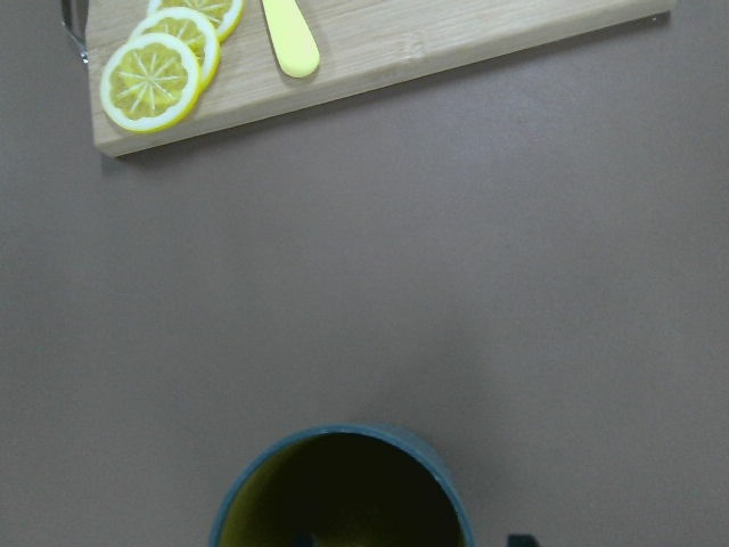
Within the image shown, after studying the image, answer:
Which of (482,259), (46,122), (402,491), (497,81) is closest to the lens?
(402,491)

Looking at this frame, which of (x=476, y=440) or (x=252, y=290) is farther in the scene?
(x=252, y=290)

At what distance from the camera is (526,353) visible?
0.26m

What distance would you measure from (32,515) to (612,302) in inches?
12.35

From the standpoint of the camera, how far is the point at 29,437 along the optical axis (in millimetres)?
281

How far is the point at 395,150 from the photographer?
29.1 centimetres

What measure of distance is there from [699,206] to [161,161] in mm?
292

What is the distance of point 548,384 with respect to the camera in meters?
0.25

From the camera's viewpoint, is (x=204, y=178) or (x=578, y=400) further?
(x=204, y=178)

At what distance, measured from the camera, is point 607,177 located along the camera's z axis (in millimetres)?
273

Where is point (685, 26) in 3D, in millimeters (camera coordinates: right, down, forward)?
(174, -134, 286)

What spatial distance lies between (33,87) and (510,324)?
32.5 centimetres

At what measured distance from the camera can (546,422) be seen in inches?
9.82

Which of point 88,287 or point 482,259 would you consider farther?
point 88,287

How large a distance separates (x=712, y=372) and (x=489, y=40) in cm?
19.9

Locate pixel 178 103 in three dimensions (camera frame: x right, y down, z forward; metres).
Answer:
(-0.102, -0.092, 0.286)

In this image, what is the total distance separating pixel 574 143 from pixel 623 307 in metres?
0.09

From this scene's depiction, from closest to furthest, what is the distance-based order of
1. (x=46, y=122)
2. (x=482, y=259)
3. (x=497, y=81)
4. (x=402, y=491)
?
1. (x=402, y=491)
2. (x=482, y=259)
3. (x=497, y=81)
4. (x=46, y=122)

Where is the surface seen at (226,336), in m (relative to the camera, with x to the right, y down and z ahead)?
(-0.074, 0.034, 0.279)

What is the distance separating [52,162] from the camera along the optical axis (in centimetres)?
31.8

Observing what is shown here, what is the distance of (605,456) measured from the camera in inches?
9.55

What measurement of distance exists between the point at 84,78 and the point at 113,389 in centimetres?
19.5

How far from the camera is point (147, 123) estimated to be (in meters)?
0.29
